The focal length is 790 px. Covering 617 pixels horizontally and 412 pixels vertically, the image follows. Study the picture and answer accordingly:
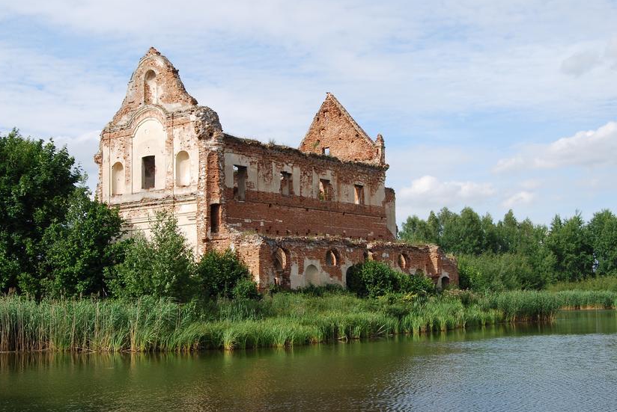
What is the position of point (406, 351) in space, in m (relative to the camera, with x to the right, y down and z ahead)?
(2.62, 3.90, 21.34)

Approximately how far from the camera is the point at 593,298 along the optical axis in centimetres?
4391

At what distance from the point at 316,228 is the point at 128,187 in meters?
8.60

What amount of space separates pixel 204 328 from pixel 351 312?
7038mm

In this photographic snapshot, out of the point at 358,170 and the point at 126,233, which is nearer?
the point at 126,233

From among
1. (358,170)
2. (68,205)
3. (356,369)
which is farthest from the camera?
(358,170)

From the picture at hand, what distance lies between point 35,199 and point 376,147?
1823 cm

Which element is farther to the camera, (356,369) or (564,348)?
(564,348)

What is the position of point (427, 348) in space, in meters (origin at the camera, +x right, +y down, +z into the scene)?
(3.29, 3.95, 21.94)

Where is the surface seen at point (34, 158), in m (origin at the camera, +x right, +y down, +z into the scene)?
(-10.57, -1.82, 30.09)

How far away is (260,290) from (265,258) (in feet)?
4.13

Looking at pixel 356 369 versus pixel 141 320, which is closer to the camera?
pixel 356 369

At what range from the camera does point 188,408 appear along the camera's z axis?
499 inches

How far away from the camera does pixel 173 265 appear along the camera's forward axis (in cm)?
2402

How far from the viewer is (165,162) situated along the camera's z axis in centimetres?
3284

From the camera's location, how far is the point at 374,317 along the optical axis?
26.6m

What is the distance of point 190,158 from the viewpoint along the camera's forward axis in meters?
32.0

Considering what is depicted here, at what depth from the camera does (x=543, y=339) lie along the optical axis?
24720mm

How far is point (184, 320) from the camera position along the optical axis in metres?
21.9

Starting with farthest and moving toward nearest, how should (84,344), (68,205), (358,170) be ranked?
(358,170)
(68,205)
(84,344)

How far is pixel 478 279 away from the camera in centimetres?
4227

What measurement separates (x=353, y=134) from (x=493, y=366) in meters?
25.0

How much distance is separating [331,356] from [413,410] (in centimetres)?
765
